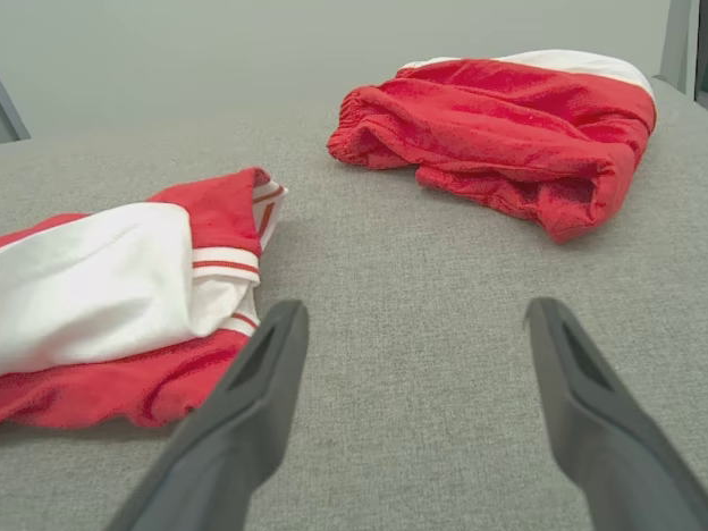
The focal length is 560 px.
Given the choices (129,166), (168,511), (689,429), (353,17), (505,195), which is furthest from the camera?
(353,17)

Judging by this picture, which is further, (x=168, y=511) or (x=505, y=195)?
(x=505, y=195)

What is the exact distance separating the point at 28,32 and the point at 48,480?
0.72 metres

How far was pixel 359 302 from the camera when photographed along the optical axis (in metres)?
0.25

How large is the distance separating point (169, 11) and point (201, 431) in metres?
0.76

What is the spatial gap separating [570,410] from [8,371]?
218mm

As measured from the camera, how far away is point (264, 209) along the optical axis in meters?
0.28

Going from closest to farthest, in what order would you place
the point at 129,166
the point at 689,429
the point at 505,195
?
the point at 689,429, the point at 505,195, the point at 129,166

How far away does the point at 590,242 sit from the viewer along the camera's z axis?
0.854 ft

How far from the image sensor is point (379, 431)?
20.8 centimetres

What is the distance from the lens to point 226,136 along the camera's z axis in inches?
15.98

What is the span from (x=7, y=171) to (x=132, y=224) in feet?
0.82

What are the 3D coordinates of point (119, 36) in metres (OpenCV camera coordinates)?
(-0.302, -0.297, 0.748)

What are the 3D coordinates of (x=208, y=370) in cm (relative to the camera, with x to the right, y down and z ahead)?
(-5.4, 3.9, 21.2)

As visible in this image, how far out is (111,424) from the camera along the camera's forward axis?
0.755 ft

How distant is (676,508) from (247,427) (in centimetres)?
5.6

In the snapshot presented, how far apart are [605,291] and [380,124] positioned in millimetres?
155

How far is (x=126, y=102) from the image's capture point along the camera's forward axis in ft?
2.62

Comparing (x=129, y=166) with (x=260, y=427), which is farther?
(x=129, y=166)

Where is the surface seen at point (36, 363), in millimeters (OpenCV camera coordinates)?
(-122, 38, 225)

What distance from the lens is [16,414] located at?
22.5cm

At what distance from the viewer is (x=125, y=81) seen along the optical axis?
0.78 metres
